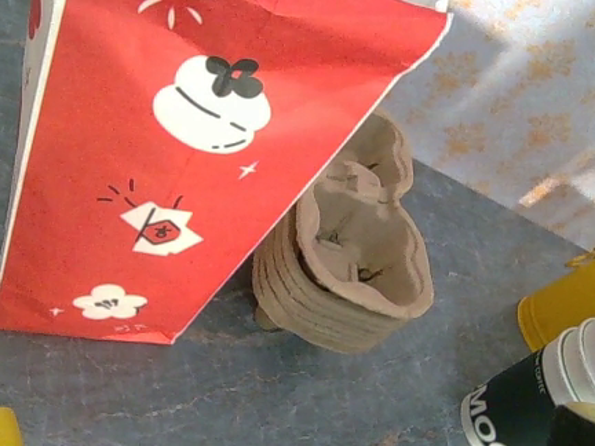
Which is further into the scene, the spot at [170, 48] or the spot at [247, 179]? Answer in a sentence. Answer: Given the spot at [170, 48] and the spot at [247, 179], the farther one from the lens is the spot at [247, 179].
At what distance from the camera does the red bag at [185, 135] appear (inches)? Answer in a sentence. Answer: Looking through the camera, the red bag at [185, 135] is about 7.6 inches away.
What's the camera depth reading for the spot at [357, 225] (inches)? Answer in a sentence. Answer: The camera sees the spot at [357, 225] at a depth of 15.6 inches.
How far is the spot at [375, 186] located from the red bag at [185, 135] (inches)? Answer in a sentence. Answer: Taking depth into account, the spot at [375, 186] and the red bag at [185, 135] are 9.0 inches apart.
